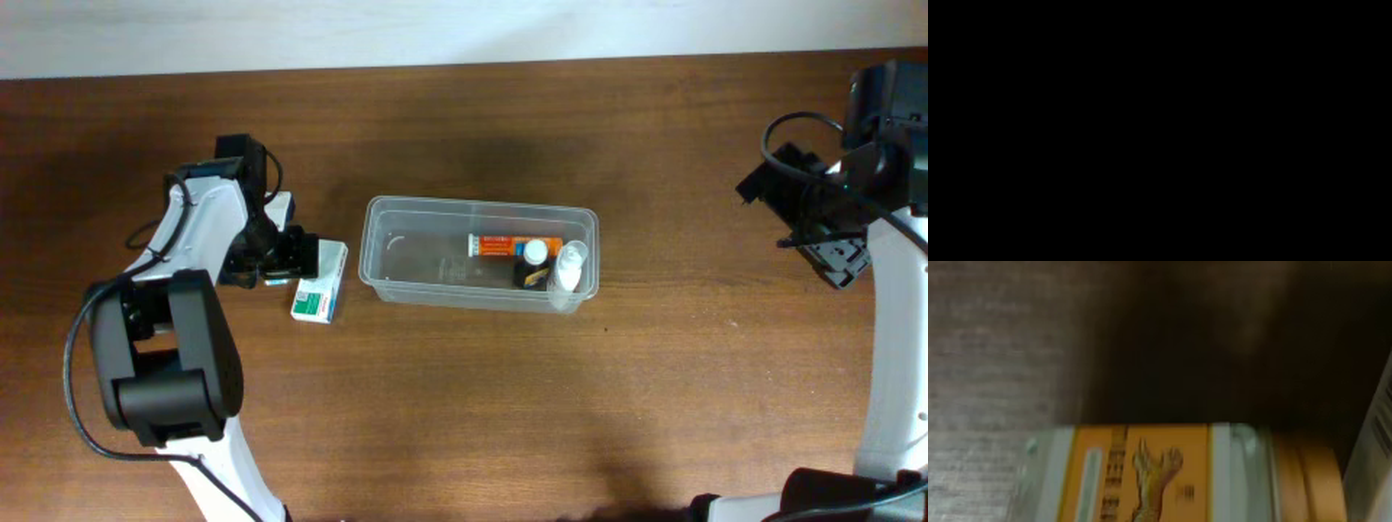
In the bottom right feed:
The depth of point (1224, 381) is 4 inches.
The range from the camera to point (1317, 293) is 4 inches.
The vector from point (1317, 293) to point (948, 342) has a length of 3 inches.
